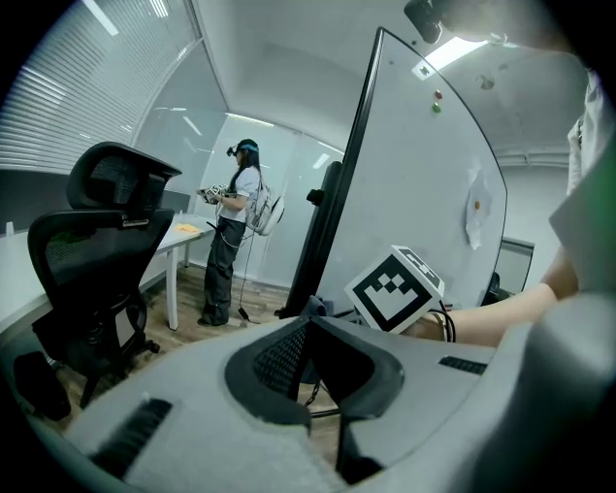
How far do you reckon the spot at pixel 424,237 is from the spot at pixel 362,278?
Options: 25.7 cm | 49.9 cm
25.7 cm
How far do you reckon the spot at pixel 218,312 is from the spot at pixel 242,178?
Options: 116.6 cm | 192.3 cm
116.6 cm
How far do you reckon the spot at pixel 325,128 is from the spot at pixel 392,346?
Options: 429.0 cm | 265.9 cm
265.9 cm
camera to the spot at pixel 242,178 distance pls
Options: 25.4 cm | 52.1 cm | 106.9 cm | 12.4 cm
106.9 cm
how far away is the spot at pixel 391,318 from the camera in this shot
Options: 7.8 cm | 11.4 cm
11.4 cm
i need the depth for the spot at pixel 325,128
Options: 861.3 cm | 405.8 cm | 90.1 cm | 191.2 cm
191.2 cm
